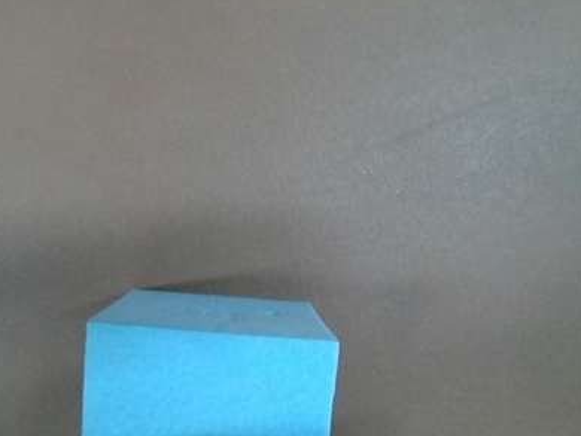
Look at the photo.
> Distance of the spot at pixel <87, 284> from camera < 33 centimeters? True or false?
true
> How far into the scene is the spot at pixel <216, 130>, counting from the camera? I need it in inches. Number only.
7.5
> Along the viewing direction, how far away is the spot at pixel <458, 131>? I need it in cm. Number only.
19.7
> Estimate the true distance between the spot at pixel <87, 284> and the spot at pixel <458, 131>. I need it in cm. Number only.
13.3
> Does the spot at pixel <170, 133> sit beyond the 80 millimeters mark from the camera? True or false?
true
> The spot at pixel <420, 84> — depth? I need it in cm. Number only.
19.6
